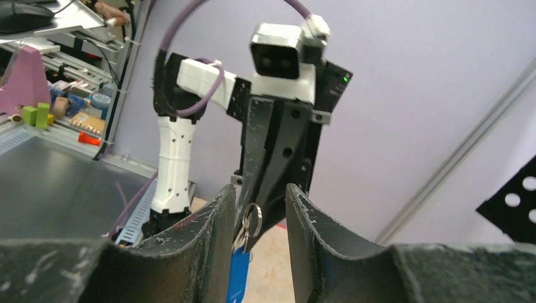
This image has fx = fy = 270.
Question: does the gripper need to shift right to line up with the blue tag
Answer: no

